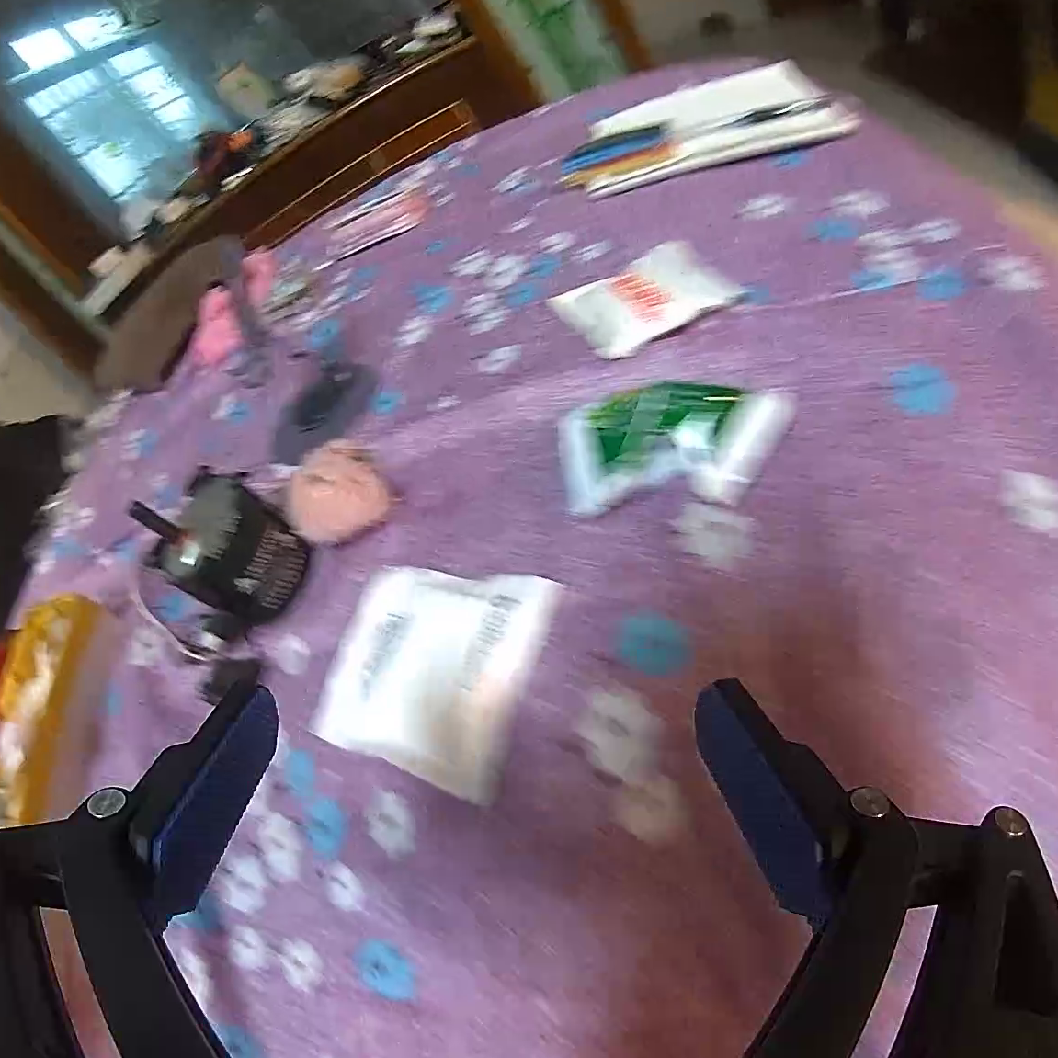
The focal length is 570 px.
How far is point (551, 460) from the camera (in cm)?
22.8
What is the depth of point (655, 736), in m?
0.150
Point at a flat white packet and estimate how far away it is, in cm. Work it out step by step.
Pixel: (439, 672)
Edge pixels: (399, 768), (463, 578)
Size in pixels = sqrt((463 - 399)^2 + (768 - 578)^2) = 200 px
Real size ≈ 7.4 cm
Distance from the camera = focal length * real size / size in pixels = 570 * 7.4 / 200 = 21.1 cm
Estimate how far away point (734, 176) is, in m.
0.281
